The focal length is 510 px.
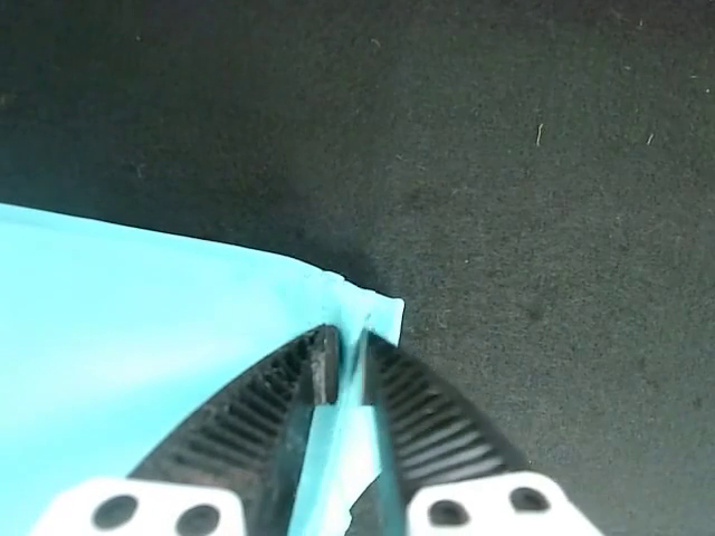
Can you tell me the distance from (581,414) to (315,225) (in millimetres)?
118

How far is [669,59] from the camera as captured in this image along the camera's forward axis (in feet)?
0.582

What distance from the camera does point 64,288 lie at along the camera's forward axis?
0.146 metres

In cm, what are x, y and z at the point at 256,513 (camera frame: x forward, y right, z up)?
(7.7, -1.4, -3.8)

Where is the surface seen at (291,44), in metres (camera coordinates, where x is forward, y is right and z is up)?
(0.162, -0.019, 0.069)

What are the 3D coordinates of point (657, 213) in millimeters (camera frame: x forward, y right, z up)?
(182, 109, 17)

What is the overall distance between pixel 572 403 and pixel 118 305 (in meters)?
0.157

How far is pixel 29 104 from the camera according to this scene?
154mm

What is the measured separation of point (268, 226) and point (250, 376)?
67 mm

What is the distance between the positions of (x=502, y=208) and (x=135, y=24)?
13.1 cm

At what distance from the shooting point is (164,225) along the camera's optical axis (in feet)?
0.531

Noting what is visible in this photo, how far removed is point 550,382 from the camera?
183 mm

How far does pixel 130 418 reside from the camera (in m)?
0.151

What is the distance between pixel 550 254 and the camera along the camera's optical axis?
0.178m

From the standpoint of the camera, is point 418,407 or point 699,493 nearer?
point 418,407

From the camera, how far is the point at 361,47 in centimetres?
16.5

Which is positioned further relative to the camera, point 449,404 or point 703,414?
point 703,414

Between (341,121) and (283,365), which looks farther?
(341,121)

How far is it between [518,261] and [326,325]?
0.079 meters

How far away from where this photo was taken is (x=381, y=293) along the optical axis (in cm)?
17.2

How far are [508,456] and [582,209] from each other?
117 millimetres
